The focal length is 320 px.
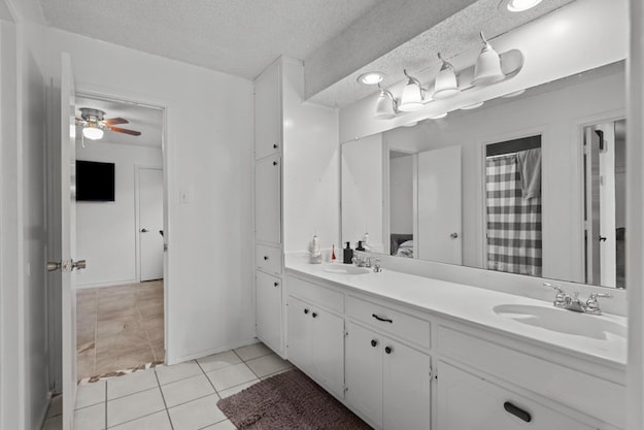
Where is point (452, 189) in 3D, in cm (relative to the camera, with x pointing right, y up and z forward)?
(79, 16, 190)

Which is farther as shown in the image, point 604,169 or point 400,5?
point 400,5

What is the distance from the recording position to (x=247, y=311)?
2.88 meters

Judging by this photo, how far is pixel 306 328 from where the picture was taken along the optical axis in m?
2.21

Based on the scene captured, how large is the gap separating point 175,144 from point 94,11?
947 millimetres

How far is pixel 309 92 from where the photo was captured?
252 cm

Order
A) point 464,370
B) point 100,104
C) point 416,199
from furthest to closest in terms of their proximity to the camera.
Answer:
point 100,104 > point 416,199 > point 464,370

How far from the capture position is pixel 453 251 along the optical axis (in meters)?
1.90

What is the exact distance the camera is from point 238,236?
2848 millimetres

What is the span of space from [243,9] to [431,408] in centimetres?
236

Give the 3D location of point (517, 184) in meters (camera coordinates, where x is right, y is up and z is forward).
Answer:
(0.99, 0.16, 1.60)

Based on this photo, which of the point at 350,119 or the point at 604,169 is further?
the point at 350,119

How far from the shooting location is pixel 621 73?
126cm

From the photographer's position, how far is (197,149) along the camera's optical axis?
2647 millimetres

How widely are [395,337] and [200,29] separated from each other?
7.42ft

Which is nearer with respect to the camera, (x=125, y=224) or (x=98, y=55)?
(x=98, y=55)

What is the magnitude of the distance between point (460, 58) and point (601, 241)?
1186 millimetres

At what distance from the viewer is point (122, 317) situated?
364cm

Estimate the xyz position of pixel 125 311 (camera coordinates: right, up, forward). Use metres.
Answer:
(-2.38, -1.17, 3.82)

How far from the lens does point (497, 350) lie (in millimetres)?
1147

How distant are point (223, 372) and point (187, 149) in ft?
5.87

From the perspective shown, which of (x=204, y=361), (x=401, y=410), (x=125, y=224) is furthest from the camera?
(x=125, y=224)

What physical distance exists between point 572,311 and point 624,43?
109cm
